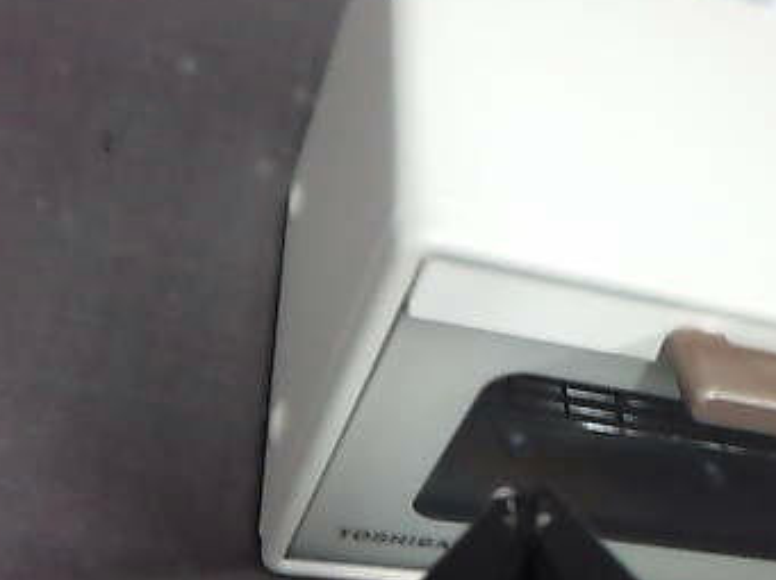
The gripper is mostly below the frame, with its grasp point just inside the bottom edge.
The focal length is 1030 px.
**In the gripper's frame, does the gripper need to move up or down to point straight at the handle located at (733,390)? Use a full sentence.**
In the tool frame, pointing straight at the handle located at (733,390) requires the gripper to move down.

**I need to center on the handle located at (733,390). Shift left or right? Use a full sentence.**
To bring the tool in line with the handle, nudge it right.

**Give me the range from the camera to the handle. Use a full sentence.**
The depth of the handle is 271 millimeters.

